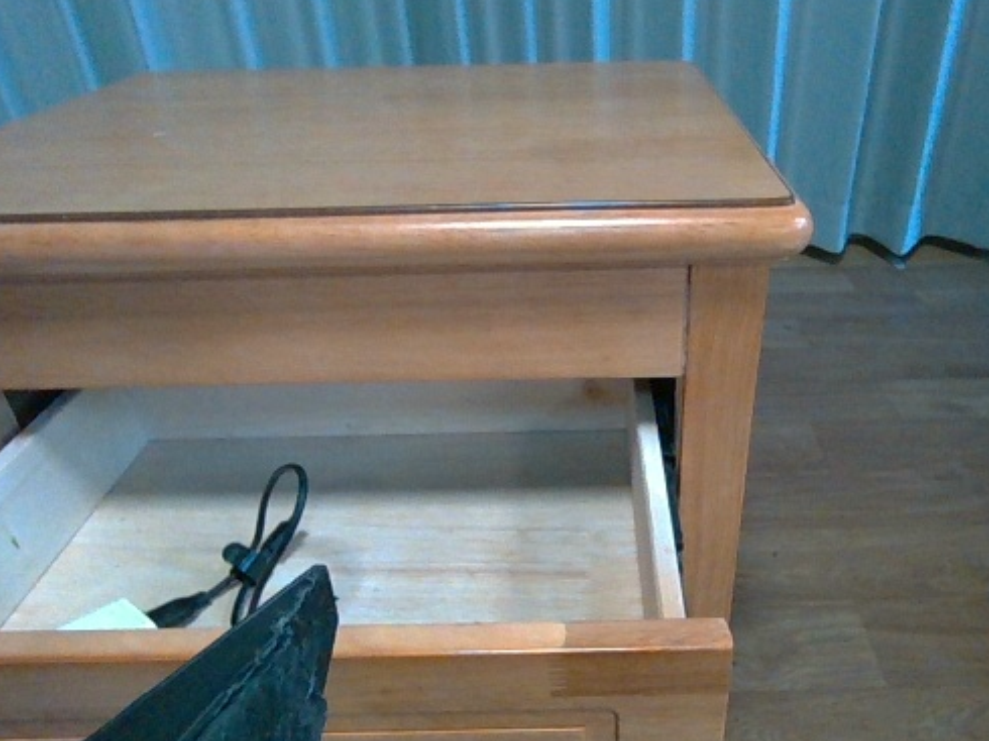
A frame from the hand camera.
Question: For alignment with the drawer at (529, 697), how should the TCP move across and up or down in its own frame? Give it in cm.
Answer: You'd move 2.8 cm left and 15.9 cm down.

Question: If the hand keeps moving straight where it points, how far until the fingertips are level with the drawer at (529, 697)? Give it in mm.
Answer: 115 mm ahead.

